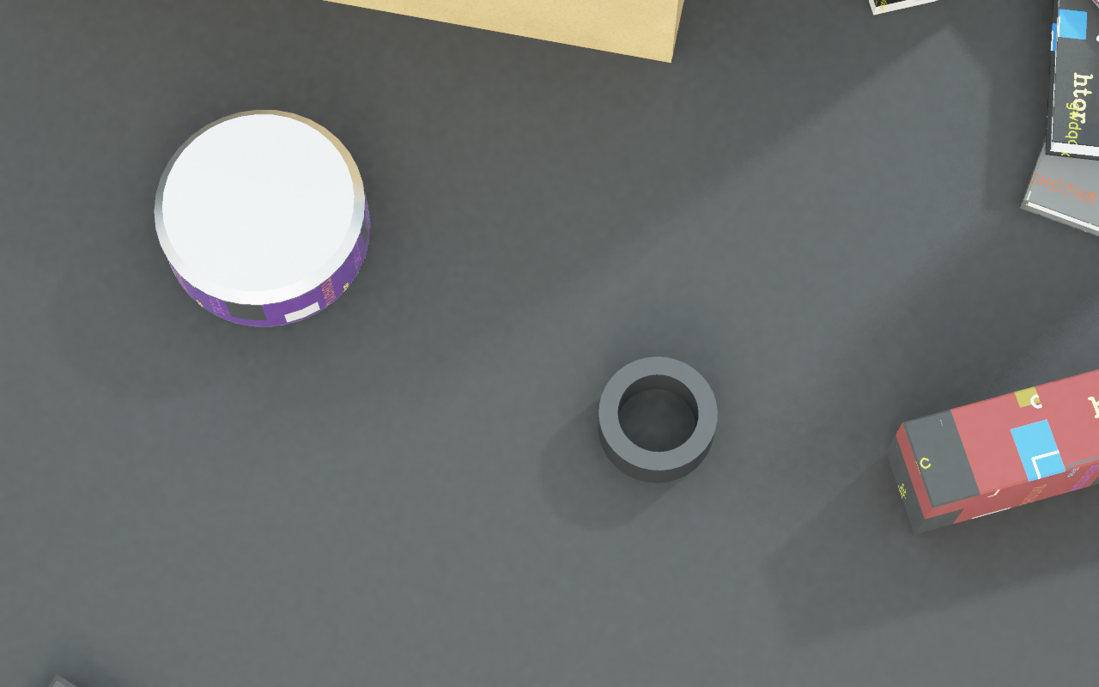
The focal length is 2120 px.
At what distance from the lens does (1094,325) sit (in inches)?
34.28

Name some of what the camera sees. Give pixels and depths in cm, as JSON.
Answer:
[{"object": "can", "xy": [263, 217], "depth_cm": 85.0}]

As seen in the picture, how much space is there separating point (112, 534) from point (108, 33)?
0.22 m

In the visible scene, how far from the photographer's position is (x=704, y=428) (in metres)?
0.84

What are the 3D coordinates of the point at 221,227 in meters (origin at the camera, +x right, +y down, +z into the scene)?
(-0.131, -0.047, 0.849)

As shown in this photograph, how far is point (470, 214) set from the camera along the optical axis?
888 millimetres

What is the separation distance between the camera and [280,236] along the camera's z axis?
0.85 m

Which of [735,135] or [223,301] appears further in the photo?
[735,135]

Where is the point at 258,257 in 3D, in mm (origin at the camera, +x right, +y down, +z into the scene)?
(-116, -34, 844)

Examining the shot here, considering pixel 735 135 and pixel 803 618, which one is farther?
pixel 735 135

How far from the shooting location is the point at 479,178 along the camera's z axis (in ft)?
2.93

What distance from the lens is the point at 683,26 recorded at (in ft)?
3.00

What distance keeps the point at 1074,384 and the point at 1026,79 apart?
0.515 feet

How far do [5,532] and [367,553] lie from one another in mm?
144

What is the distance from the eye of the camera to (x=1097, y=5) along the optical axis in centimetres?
89.1

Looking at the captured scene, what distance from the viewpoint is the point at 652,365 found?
0.85 meters

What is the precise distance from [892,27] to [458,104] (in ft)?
0.62
